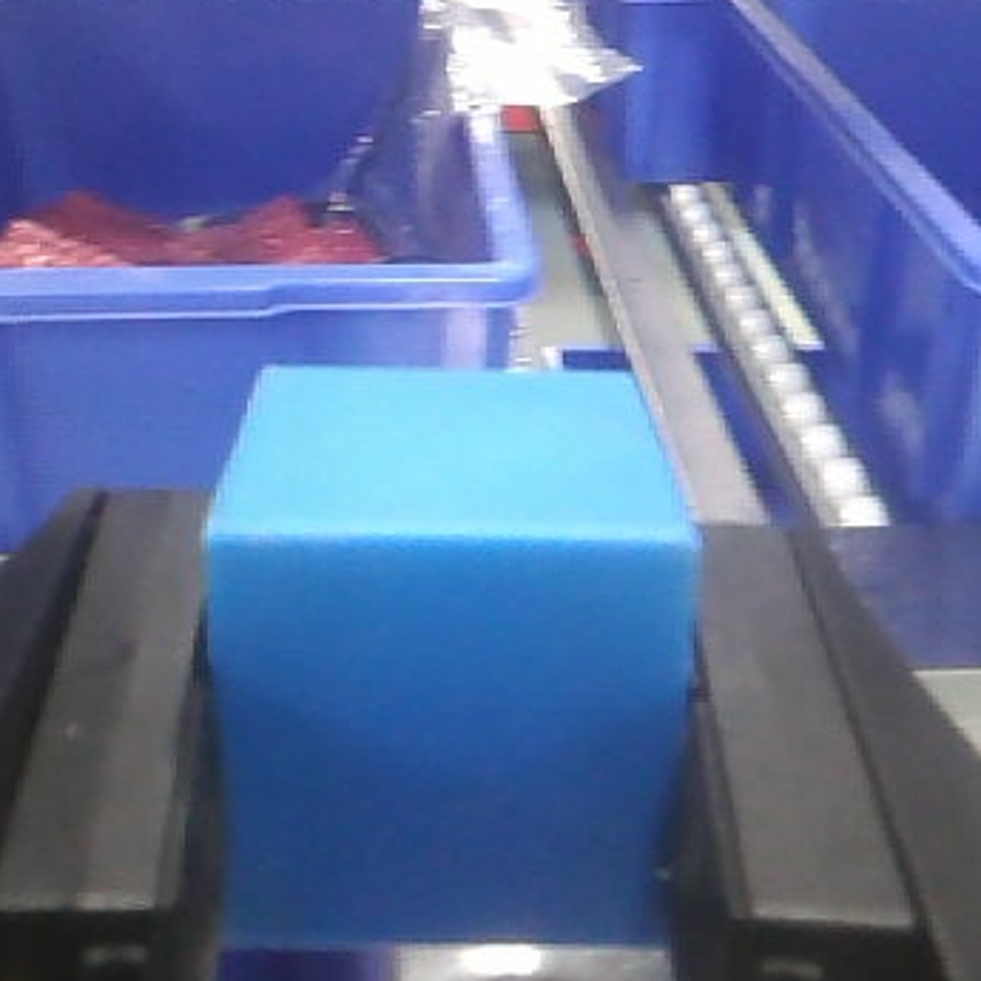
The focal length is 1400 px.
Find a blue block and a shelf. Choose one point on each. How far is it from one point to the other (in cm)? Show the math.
Blue block: pixel (447, 641), depth ≈ 9.7 cm
Shelf: pixel (757, 342), depth ≈ 90.6 cm
Gap in the image plane ≈ 22.2 cm
Depth gap = 90.6 - 9.7 = 80.9 cm
Total distance = sqrt(gap in the image plane^2 + depth gap^2) = sqrt(22.2^2 + 80.9^2) = 83.9 cm
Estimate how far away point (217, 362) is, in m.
0.642
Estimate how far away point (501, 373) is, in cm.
11.6
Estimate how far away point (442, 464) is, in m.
0.101
